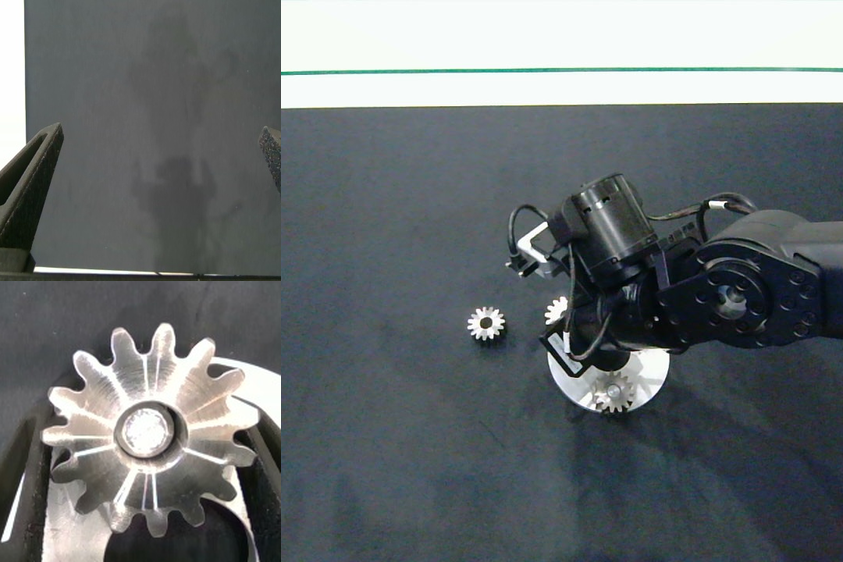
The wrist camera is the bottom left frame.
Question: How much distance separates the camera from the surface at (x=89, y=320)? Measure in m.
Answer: 0.130 m

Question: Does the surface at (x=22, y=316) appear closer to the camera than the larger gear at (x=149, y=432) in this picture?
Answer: no

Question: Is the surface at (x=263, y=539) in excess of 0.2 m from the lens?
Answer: no

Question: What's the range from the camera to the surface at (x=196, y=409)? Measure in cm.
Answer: 10.0 cm

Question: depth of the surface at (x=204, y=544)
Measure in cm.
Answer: 14.4 cm

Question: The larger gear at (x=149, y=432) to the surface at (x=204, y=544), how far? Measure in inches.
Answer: 2.4 in

